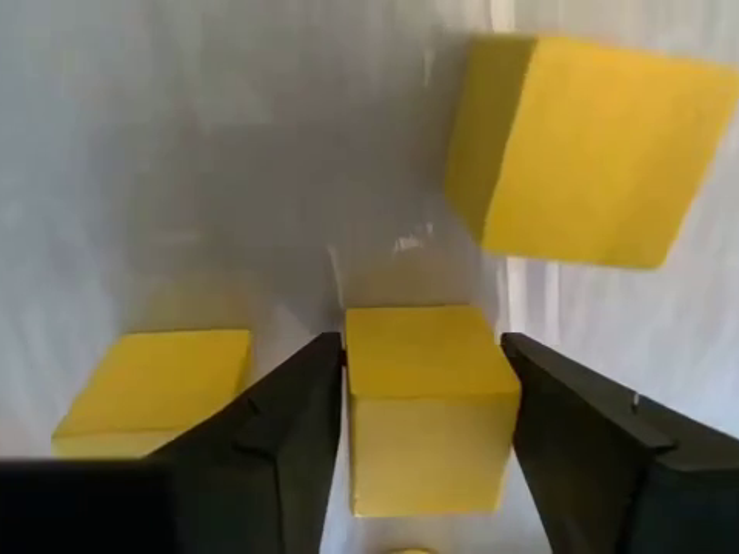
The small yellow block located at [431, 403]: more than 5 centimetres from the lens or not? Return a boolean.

True

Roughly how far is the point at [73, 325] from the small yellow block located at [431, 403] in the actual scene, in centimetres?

7.8 centimetres.

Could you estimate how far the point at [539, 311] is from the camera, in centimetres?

11.3 centimetres.

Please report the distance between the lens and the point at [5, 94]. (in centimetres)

8.7 centimetres.

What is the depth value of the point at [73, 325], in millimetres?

107 millimetres.

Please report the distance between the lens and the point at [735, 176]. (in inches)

4.0 inches.

